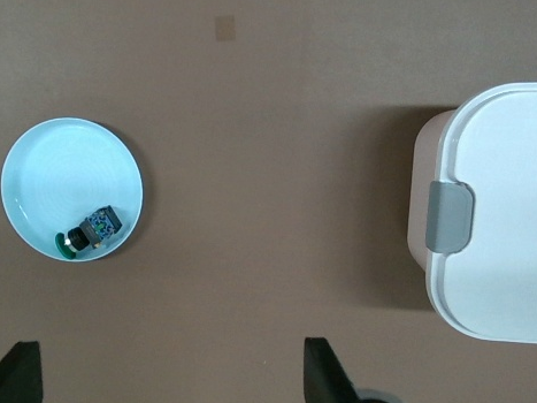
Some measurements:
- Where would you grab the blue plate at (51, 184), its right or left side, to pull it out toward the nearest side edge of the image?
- left
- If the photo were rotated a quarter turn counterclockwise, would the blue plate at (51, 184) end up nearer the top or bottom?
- bottom
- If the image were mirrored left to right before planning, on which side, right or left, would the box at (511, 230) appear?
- left
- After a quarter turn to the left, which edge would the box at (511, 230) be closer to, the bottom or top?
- top
